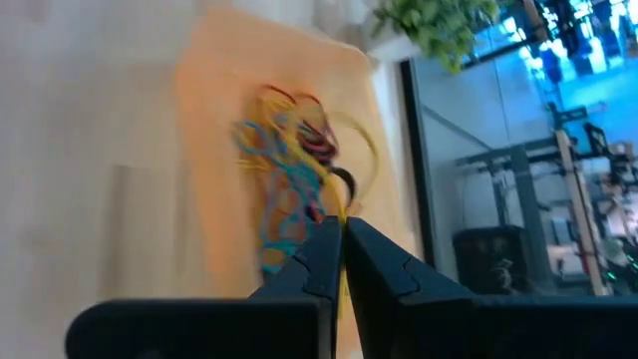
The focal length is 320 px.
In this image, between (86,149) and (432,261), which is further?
(432,261)

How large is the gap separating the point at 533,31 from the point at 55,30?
3445mm

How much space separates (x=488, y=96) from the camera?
394.4 centimetres

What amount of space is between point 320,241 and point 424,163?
45.2cm

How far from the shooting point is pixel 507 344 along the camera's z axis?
0.037 m

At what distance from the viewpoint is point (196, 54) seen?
0.856 ft

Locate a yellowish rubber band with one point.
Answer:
[343, 203]

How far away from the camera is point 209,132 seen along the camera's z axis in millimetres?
262

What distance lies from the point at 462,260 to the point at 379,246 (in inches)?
108.79

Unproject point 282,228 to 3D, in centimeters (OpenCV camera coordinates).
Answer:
(-3.1, 4.4, 28.5)

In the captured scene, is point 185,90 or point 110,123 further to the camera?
point 185,90

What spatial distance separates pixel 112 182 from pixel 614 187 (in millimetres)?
3259

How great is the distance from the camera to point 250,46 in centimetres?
26.4

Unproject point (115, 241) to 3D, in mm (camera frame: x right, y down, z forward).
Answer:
(-126, 39, 200)

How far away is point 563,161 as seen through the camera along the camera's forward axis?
7.971 feet

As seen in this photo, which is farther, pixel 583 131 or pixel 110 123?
pixel 583 131

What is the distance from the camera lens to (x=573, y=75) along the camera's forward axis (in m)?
3.334

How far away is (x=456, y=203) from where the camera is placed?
2.802 meters
